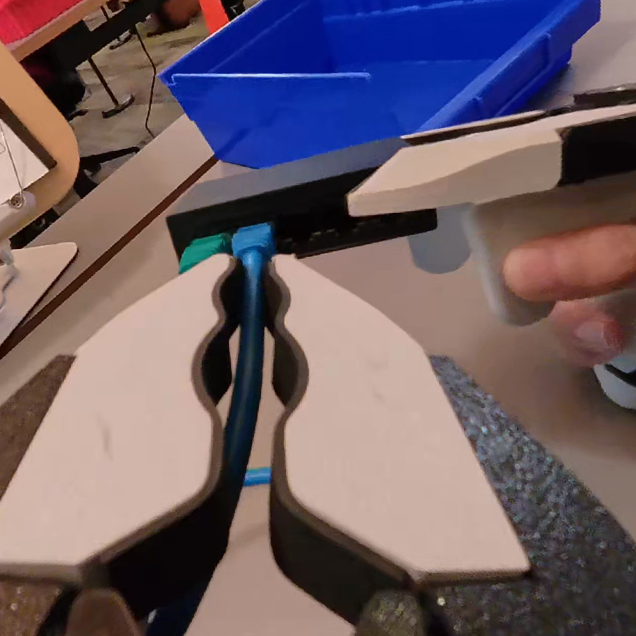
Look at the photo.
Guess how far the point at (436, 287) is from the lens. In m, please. about 0.333 meters
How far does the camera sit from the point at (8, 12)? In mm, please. about 1501 millimeters
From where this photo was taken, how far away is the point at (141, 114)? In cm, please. about 325.8 centimeters
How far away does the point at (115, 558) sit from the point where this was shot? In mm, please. about 62 millimeters
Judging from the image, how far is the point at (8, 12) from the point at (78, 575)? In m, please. about 1.926 meters
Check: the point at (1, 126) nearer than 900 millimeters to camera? yep
